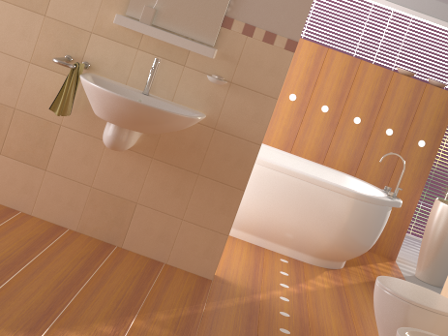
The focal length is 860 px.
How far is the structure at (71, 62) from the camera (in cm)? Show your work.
Opposite edges: (56, 58), (87, 69)
Real span ≈ 17.5 cm
Apparent span = √((87 - 56)² + (69 - 58)²) = 33 px
Distance from the camera = focal length · real span / apparent span = 860 · 17.5 / 33 = 456.1 cm
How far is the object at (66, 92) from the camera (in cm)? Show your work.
Opposite edges: (85, 64), (57, 115)
Real span ≈ 31.1 cm
Apparent span = √((85 - 57)² + (115 - 64)²) = 58 px
Distance from the camera = focal length · real span / apparent span = 860 · 31.1 / 58 = 461.1 cm
